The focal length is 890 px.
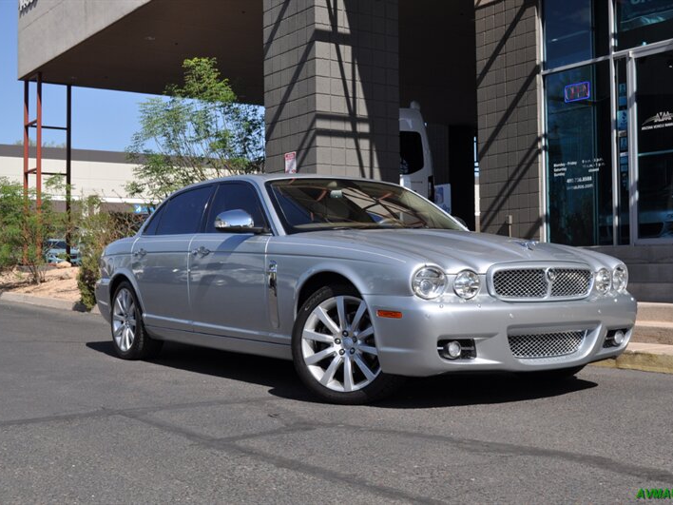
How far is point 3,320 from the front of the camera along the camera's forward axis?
13.1 metres

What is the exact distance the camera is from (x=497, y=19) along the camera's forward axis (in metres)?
13.2

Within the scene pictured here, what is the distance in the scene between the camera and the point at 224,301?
6.74 metres

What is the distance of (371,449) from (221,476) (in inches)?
32.5

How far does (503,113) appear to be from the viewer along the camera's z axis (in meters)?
13.2

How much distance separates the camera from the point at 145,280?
7845mm

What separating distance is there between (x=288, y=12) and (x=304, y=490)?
11.7m

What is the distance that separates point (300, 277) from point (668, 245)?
6032 mm

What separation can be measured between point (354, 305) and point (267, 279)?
2.86ft

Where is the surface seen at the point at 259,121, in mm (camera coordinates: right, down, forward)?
(-1444, -2477, 16748)

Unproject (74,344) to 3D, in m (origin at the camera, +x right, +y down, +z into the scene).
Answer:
(-2.84, 1.00, 9.66)

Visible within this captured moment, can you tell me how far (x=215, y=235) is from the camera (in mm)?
7073

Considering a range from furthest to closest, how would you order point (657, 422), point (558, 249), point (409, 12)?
point (409, 12) → point (558, 249) → point (657, 422)

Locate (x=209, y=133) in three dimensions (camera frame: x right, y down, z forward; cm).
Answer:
(-225, -211, 1578)

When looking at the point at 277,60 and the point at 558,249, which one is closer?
the point at 558,249

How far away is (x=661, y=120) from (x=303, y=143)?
5.39m

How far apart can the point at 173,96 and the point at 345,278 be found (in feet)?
38.2

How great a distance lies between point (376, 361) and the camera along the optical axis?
219 inches

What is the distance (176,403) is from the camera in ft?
19.2

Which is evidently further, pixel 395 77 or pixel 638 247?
pixel 395 77

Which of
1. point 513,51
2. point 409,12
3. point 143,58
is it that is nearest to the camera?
point 513,51

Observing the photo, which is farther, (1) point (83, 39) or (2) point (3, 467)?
(1) point (83, 39)

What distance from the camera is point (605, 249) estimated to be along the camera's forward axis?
11.4 metres
